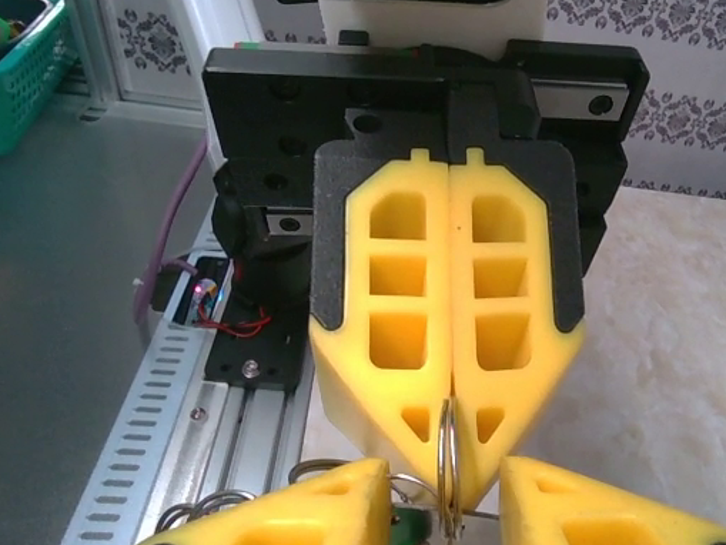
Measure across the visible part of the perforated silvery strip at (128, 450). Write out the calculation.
Physical span ~ 3.9 cm
Endpoints: (107, 441), (158, 464)
Apparent span = sqrt((158 - 107)**2 + (464 - 441)**2) = 56 px
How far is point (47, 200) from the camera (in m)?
0.528
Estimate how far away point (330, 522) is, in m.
0.070
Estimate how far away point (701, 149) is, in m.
0.780
